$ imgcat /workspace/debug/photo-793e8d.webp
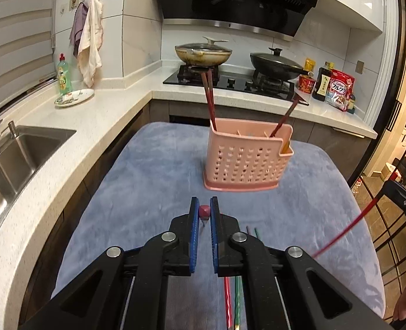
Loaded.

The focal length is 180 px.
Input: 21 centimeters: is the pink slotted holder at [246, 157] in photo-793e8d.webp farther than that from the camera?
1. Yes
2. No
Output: 1
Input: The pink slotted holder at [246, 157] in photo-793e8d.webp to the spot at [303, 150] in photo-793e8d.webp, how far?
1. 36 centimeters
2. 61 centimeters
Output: 1
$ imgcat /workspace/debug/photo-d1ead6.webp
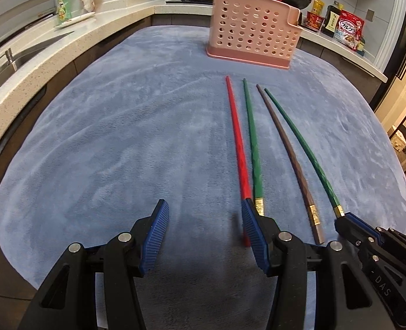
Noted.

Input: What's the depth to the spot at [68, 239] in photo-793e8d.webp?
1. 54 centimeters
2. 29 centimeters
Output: 2
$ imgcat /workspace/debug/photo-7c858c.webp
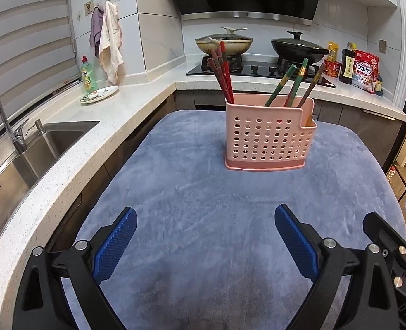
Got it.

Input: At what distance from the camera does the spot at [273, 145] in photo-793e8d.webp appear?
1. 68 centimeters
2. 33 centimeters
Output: 2
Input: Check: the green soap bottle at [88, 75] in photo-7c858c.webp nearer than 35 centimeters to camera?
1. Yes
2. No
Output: 2
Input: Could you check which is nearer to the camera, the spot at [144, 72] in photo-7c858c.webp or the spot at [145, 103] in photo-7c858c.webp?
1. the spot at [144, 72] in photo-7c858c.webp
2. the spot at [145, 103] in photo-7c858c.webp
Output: 2
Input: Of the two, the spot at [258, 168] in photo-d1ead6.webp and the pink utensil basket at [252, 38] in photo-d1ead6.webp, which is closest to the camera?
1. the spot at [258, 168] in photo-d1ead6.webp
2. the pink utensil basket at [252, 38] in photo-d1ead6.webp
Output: 1
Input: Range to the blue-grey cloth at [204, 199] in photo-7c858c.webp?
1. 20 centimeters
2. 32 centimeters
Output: 2
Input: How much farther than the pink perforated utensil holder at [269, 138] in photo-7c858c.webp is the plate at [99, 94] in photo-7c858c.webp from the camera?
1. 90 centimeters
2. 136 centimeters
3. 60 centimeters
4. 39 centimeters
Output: 4
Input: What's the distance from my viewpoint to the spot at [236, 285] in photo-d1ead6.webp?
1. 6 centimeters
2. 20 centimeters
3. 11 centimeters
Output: 3
